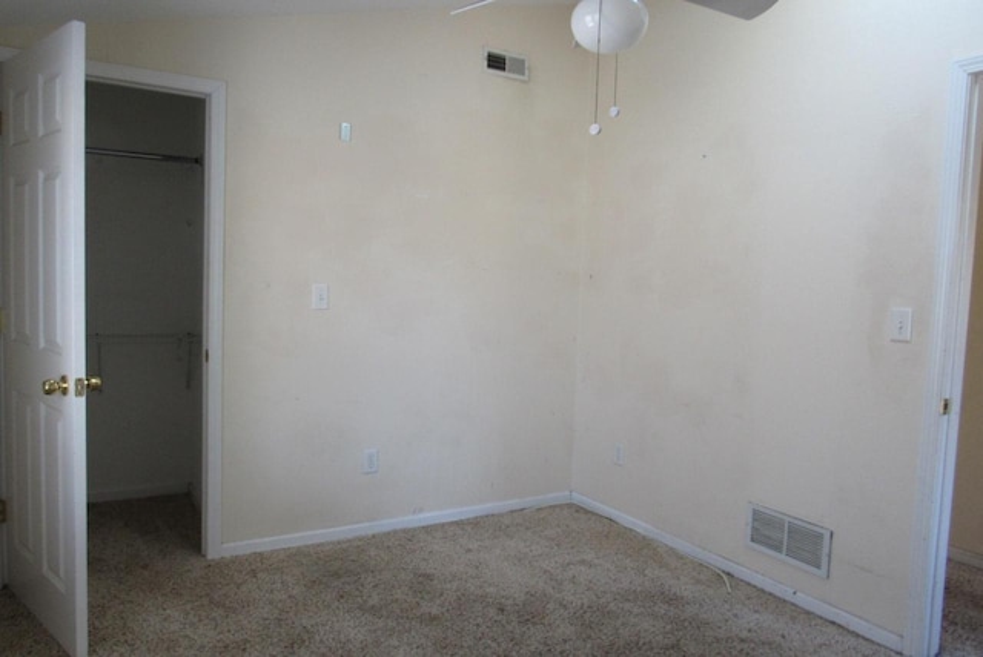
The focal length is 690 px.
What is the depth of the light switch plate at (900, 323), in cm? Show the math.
Edge pixels: (900, 307), (900, 342)
Physical span ≈ 12.2 cm
Span in the image = 342 - 307 = 35 px
Distance from the camera = focal length × physical span / span in the image = 690 × 12.2 / 35 = 240.5 cm
